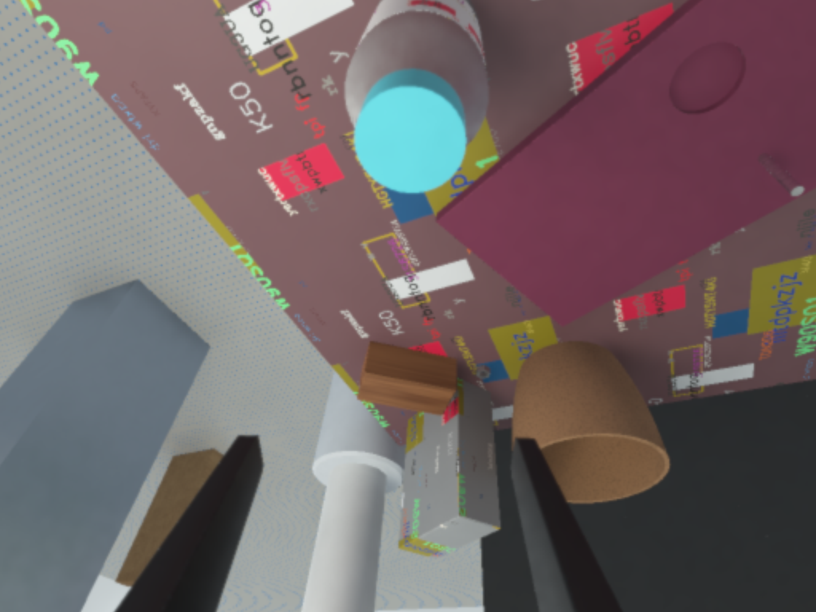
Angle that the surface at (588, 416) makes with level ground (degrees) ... 88
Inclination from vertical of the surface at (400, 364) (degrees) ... 0
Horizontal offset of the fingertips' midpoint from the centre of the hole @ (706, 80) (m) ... 0.129
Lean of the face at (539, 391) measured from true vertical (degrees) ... 7
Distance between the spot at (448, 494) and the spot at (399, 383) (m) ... 0.079
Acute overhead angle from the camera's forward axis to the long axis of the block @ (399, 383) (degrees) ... 80
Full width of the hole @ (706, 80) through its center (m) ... 0.029
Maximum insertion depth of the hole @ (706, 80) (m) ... 0.004
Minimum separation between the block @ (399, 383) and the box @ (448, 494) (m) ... 0.005
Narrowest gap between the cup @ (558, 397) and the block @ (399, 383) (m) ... 0.042
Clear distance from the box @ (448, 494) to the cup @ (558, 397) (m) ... 0.015
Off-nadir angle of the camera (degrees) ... 45
